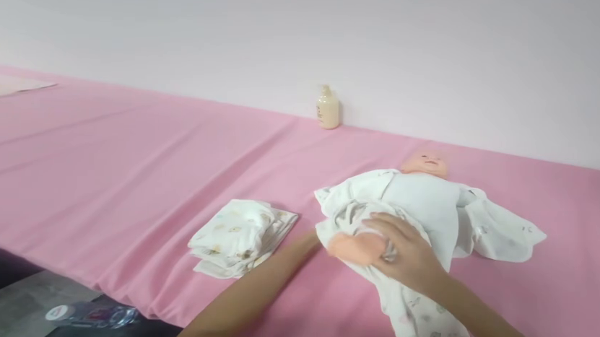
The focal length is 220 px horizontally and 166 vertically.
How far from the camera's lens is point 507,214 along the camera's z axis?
0.353 metres

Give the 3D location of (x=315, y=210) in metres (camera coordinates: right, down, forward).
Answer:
(0.032, 0.123, 0.493)

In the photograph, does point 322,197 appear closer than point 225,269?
No

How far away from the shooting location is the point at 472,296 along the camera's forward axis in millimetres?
193

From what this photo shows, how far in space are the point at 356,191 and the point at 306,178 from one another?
15.4 cm

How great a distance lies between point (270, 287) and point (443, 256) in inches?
10.91

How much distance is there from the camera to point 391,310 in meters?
0.237

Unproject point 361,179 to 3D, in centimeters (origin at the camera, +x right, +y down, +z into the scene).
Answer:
(13.5, 3.1, 49.1)

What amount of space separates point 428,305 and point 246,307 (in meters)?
0.246

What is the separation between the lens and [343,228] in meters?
0.333

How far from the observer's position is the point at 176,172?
668 millimetres

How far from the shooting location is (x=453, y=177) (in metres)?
0.564

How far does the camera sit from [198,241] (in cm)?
41.1

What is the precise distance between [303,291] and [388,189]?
29.1 cm

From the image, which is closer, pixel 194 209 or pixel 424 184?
pixel 424 184

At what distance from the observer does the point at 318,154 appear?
66.9cm

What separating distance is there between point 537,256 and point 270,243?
52.1 centimetres

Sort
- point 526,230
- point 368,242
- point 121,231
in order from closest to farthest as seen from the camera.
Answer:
point 368,242 < point 526,230 < point 121,231

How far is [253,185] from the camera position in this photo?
0.579 meters

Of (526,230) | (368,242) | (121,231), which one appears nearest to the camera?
(368,242)

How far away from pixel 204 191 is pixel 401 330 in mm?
515

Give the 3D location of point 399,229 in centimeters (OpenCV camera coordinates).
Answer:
(12.0, 9.7, 24.7)
